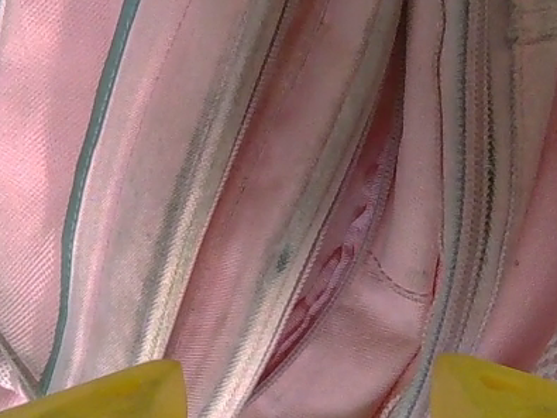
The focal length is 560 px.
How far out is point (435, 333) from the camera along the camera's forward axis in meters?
0.130

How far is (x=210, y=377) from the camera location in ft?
0.509

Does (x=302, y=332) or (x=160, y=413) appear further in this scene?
(x=302, y=332)

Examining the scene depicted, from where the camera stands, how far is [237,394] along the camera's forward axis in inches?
6.10

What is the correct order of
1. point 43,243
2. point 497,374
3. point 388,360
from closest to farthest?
point 497,374, point 388,360, point 43,243

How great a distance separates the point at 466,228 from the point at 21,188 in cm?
17.3

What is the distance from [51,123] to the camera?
207mm

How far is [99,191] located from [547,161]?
0.422 feet

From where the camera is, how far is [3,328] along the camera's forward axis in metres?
0.233

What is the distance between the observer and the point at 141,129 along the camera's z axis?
16.1cm

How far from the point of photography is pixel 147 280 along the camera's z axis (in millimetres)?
159

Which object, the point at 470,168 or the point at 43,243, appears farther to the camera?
the point at 43,243

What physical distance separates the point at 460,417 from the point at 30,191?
0.188m

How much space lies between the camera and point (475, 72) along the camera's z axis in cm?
11.6

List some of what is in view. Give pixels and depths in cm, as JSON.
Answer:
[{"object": "backpack", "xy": [267, 48], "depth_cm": 13.7}]

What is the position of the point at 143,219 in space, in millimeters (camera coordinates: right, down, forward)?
(-38, 3, 160)

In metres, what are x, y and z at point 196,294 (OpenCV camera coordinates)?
(-0.023, 0.024, 0.157)

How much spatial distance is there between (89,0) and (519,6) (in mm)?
145
